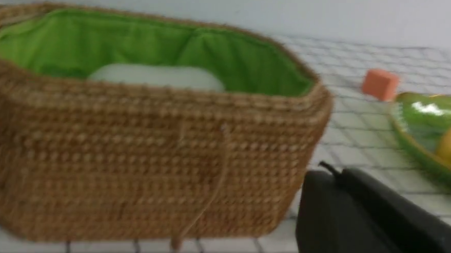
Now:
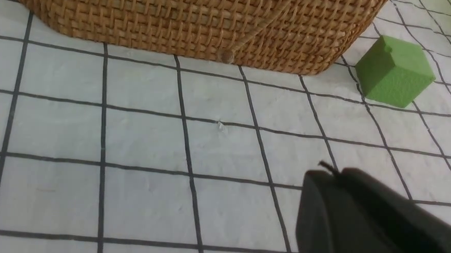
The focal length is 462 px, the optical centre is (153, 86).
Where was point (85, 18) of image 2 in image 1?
[45, 225]
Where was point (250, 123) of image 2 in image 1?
out of view
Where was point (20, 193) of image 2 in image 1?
out of view
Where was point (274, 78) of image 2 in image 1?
[230, 245]
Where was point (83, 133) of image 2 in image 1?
out of view
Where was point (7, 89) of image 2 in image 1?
out of view
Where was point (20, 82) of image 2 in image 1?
out of view
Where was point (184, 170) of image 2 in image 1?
out of view
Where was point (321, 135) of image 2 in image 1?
out of view
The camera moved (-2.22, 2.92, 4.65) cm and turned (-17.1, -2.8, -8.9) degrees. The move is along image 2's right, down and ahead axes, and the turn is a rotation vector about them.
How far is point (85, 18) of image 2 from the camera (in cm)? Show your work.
Match in image 1: (45, 225)
Lens distortion: small
Without the rotation = (45, 225) rotated by (17.1, 2.8, 8.9) degrees = (63, 67)
Disparity in y = 67 - 18 = 49 px
Pixels from centre = 67 - 86 = -19 px
Depth = (focal length * move down - pixels from centre * move ahead) / disparity = (462 * 2.92 - (-19) * 4.65) / 49 = (1349.04 - (-88.35)) / 49 = 1437.39 / 49 = 29.3 cm
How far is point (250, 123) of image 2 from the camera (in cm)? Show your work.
Match in image 1: out of view, so can't triangulate
Depth by eye: about 29.7 cm
